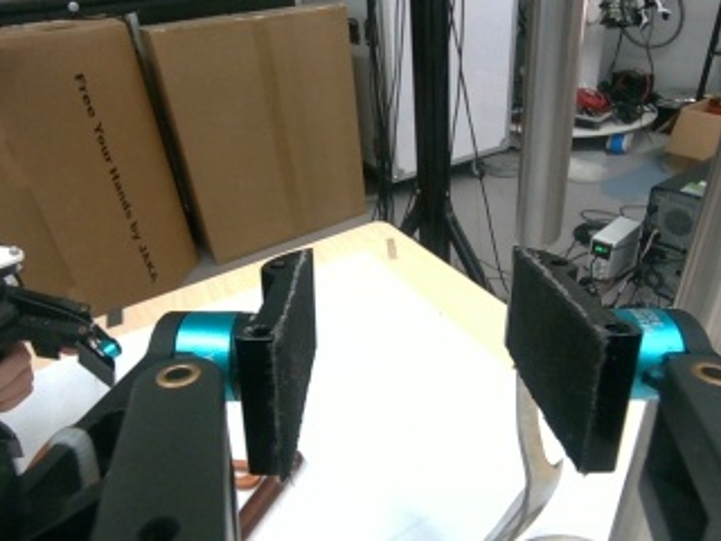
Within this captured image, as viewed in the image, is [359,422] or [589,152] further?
[589,152]

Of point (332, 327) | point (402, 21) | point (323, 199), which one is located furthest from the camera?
point (323, 199)

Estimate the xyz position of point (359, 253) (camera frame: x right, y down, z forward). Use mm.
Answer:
(-1, -25, 728)

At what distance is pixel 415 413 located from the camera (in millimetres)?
465

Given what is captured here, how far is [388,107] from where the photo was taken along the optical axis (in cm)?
140.7

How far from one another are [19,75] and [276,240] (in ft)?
3.59

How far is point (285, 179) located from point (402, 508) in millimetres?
1760

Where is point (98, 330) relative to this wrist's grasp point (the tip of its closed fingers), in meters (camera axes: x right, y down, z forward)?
(-0.207, 0.037, 0.254)

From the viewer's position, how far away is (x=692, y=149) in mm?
2256

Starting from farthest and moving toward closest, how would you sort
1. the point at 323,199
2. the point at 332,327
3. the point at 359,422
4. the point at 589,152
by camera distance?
the point at 589,152, the point at 323,199, the point at 332,327, the point at 359,422

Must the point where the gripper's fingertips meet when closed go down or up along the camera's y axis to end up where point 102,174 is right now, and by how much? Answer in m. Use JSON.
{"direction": "up", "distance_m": 0.299}

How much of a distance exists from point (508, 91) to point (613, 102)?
720mm

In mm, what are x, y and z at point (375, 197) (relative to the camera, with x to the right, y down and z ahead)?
(73, -361, 2411)

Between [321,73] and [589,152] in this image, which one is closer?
[321,73]

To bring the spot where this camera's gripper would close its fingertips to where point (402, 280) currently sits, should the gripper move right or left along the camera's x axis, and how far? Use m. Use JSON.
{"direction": "right", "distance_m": 0.046}

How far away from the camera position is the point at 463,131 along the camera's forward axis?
7.918 ft

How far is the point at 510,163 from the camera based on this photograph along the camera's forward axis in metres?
2.67

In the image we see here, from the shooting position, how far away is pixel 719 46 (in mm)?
2631

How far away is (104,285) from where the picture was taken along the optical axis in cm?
151.1

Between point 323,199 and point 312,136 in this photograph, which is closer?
point 312,136

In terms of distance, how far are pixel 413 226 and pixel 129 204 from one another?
93.9 centimetres

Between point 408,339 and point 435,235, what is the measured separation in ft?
3.61

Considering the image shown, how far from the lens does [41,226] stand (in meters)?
1.29

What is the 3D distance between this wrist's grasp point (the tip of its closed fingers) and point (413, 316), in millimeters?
481

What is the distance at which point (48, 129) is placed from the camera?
1.27 metres

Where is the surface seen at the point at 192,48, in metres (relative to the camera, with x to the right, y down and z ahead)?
(-0.563, -0.746, 1.635)

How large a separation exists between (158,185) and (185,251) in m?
0.29
